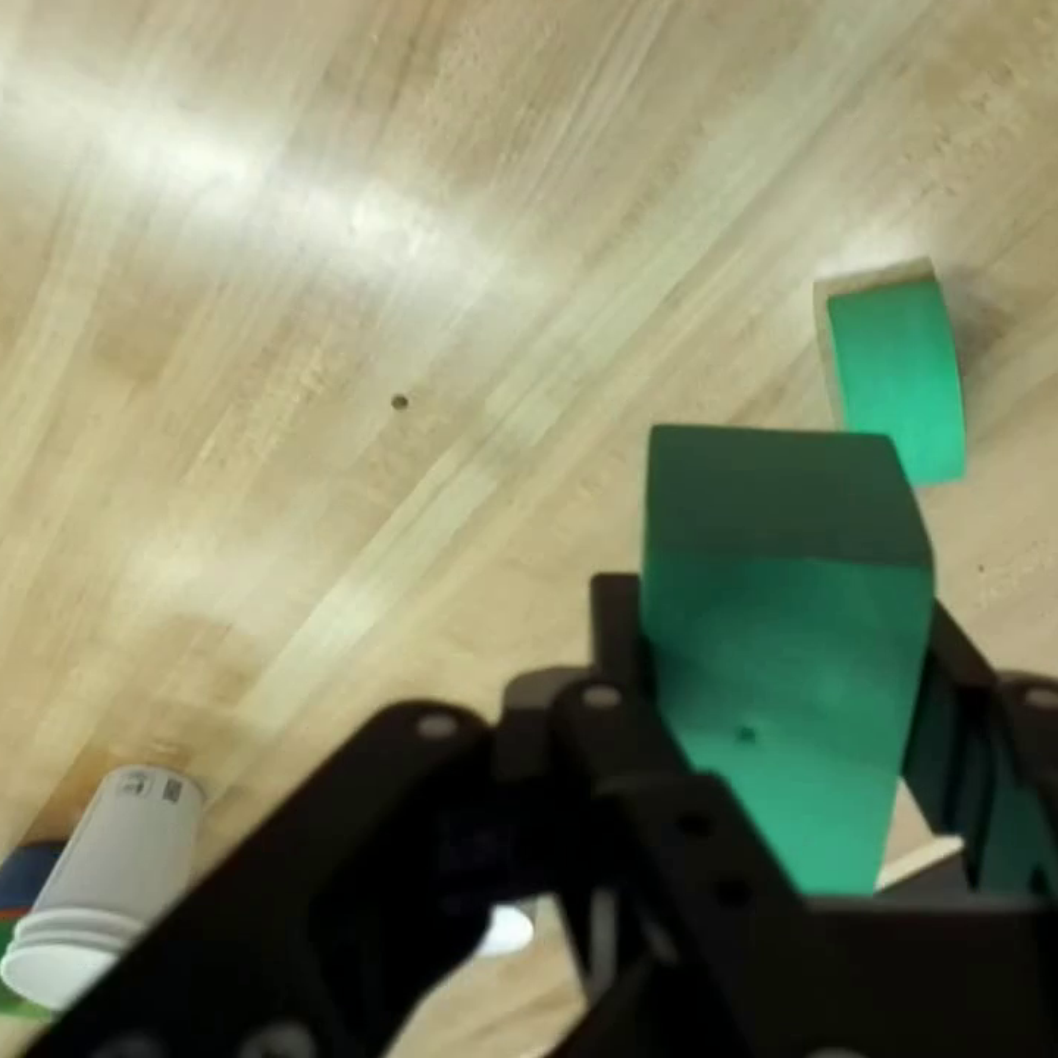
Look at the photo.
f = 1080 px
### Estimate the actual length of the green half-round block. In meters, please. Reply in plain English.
Roughly 0.074 meters at its longest.

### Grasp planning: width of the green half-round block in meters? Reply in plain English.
That'd be about 0.039 meters.

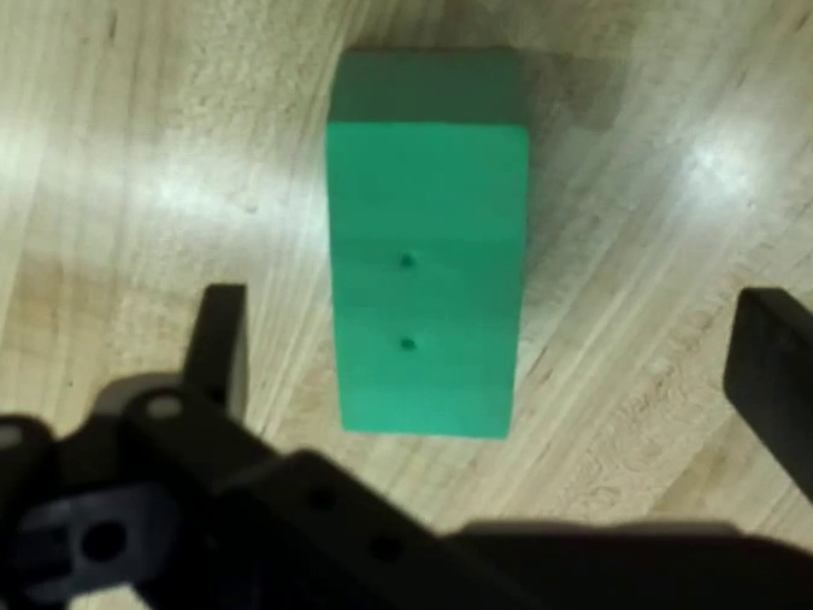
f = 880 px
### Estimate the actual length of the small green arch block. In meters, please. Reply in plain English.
Roughly 0.082 meters at its longest.

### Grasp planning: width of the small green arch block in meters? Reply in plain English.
That'd be about 0.037 meters.

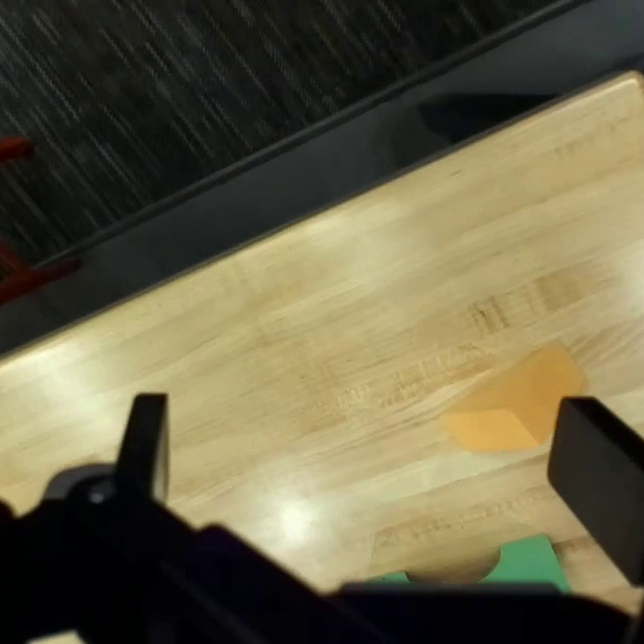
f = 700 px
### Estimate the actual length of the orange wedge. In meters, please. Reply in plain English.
Roughly 0.101 meters at its longest.

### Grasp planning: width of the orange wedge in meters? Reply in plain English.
That'd be about 0.059 meters.

